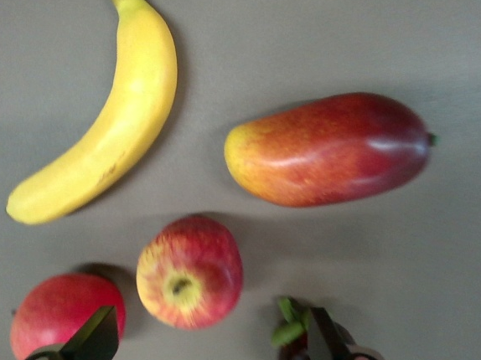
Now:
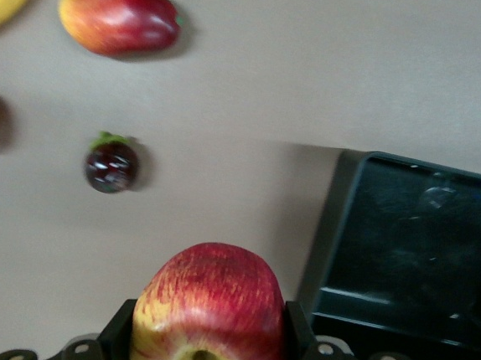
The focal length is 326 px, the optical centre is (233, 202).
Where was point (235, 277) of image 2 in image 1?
moved
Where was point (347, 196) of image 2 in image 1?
out of view
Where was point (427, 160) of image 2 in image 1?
out of view
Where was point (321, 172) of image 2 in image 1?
out of view
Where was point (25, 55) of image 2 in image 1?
[158, 210]
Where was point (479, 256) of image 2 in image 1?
out of view
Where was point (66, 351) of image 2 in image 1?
on the gripper
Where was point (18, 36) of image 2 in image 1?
[147, 186]
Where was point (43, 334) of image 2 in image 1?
out of view
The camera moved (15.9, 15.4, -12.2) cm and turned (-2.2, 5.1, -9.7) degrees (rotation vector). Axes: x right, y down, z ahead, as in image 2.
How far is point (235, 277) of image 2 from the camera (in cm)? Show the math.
In image 1: it moved, so can't triangulate
Estimated depth: about 13.5 cm
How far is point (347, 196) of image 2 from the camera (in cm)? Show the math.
In image 1: out of view, so can't triangulate
Estimated depth: about 30.1 cm
